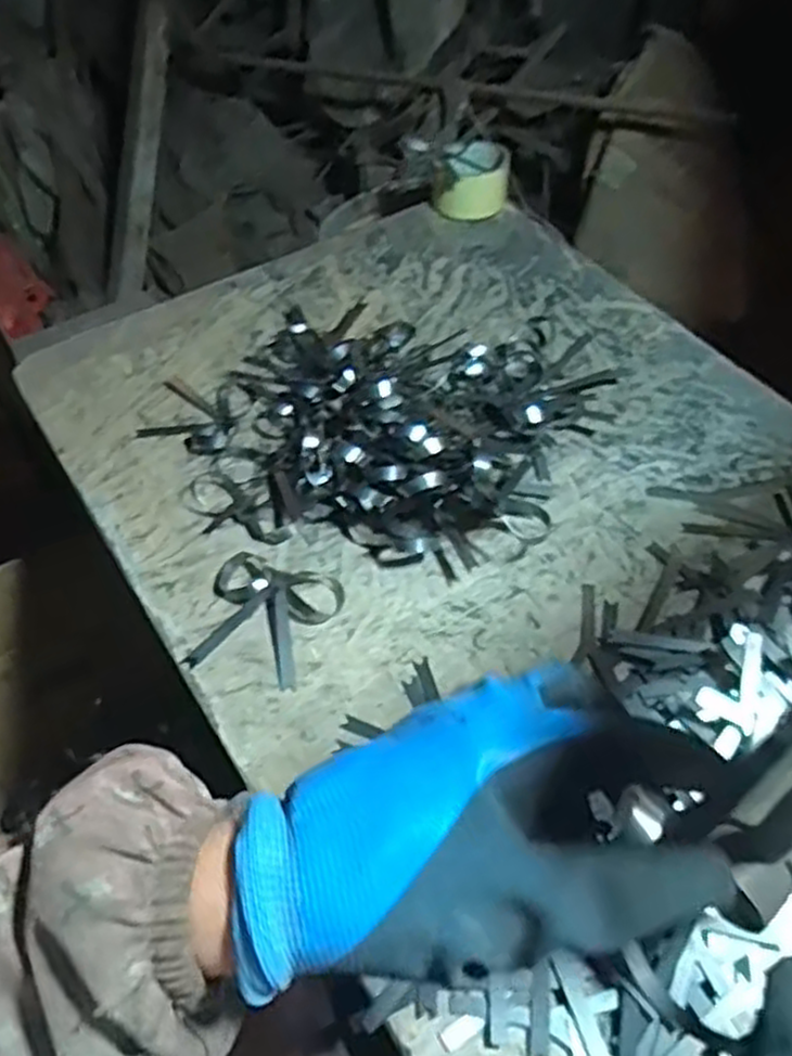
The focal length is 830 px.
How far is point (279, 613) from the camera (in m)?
0.566
